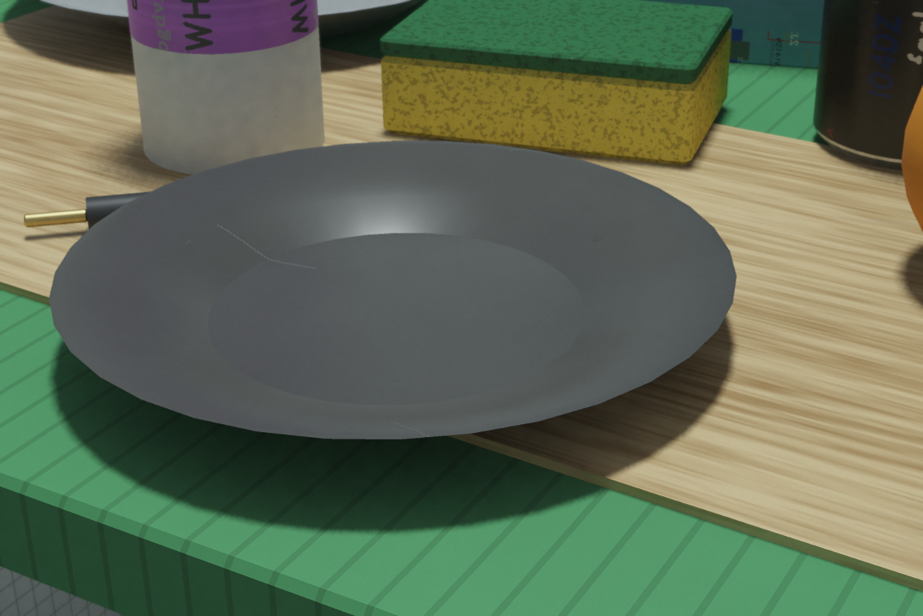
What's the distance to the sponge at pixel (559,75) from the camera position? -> 49.7 cm
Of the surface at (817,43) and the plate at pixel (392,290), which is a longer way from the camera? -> The surface at (817,43)
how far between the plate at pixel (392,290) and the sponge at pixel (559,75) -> 12.1 cm
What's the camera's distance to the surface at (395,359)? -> 37.8 cm
